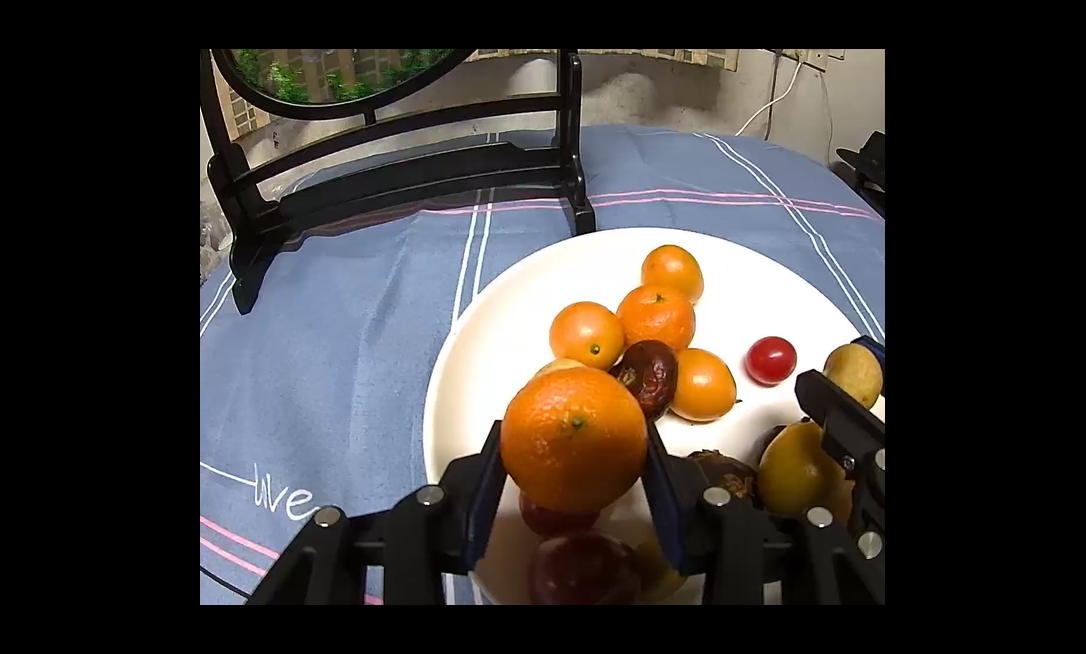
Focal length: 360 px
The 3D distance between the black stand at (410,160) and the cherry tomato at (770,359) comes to 31.5 centimeters.
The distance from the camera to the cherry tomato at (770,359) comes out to 16.2 centimeters.
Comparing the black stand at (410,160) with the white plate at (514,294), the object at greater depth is the black stand.
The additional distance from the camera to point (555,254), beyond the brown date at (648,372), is 7.0 centimeters.
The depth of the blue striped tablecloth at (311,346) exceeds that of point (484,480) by 13.1 centimeters.
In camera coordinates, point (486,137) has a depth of 44.6 centimeters.
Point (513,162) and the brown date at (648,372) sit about 23.2 centimeters from each other.
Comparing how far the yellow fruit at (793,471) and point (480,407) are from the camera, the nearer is the yellow fruit at (793,471).
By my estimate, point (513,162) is 29.2 centimeters from the camera.
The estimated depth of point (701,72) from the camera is 70.3 centimeters.
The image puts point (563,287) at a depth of 21.4 centimeters.
